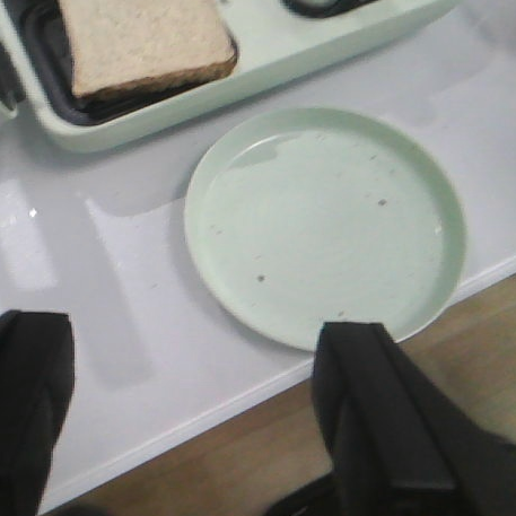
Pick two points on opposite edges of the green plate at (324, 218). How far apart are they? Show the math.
Actual size: about 18.3 cm
Opposite edges: (187, 241), (460, 213)
Size in the image = sqrt((460 - 187)^2 + (241 - 213)^2) = 274 px
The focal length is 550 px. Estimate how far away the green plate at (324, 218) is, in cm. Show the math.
Depth = focal length * actual size / size in the image = 550 * 18.3 / 274 = 36.7 cm
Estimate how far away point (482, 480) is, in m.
0.070
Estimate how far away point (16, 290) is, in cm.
37.8
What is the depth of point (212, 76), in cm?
36.6
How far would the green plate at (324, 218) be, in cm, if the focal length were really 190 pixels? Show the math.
Depth = focal length * actual size / size in the image = 190 * 18.3 / 274 = 12.7 cm
